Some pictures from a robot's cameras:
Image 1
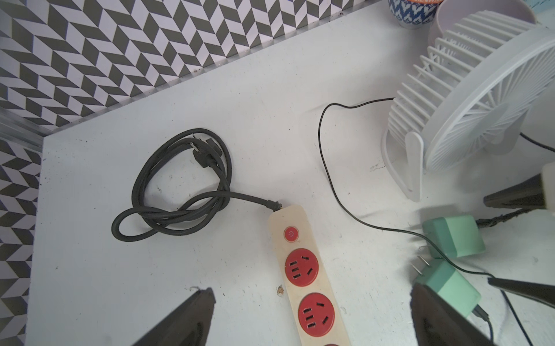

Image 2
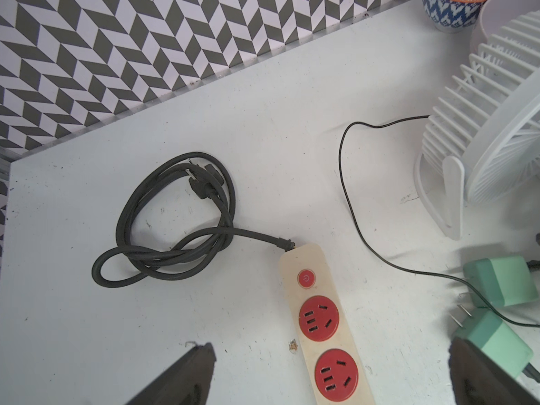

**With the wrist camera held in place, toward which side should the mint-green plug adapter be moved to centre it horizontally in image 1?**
left

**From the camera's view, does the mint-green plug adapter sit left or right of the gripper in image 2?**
right

